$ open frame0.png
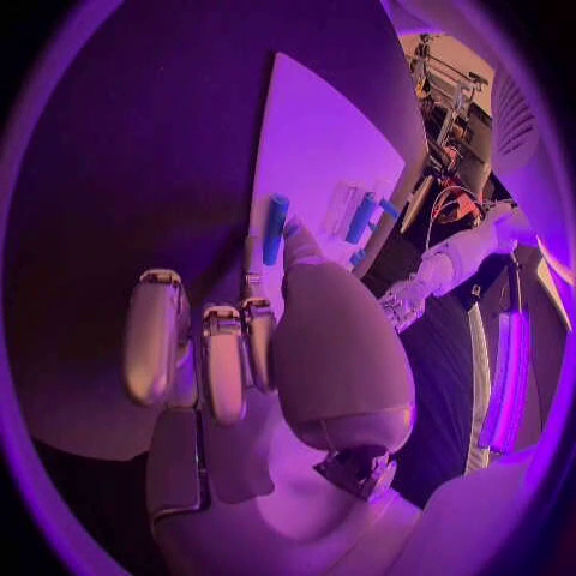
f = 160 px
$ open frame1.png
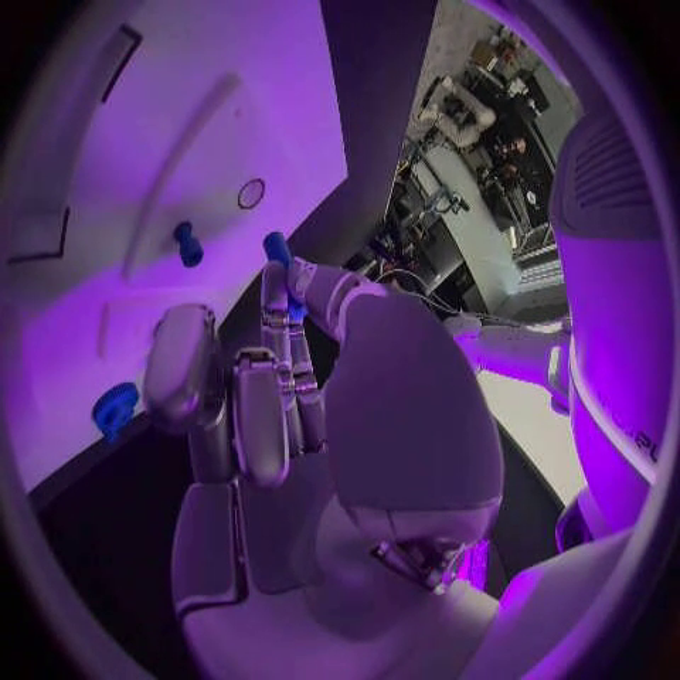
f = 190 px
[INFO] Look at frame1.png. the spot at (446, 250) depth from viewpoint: 126 centimetres
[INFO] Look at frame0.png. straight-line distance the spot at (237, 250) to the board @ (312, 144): 9 centimetres
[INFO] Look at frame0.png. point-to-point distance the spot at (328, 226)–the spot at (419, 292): 32 centimetres
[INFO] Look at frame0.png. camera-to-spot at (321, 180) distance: 14 centimetres
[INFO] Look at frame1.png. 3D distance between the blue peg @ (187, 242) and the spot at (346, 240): 38 centimetres
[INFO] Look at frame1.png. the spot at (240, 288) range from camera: 22 centimetres
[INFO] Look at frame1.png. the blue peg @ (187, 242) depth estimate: 8 centimetres
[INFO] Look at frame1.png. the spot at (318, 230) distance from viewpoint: 26 centimetres
